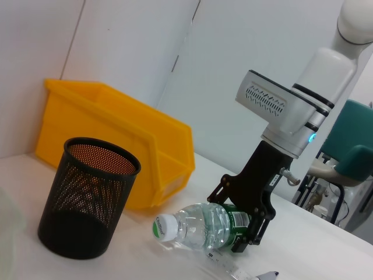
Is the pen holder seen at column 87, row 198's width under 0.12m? Yep
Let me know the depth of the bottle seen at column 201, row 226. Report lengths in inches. 17.5
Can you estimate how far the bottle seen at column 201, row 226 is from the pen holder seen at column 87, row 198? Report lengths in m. 0.158
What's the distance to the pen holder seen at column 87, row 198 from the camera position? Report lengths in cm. 35.0
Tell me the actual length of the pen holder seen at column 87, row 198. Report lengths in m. 0.128
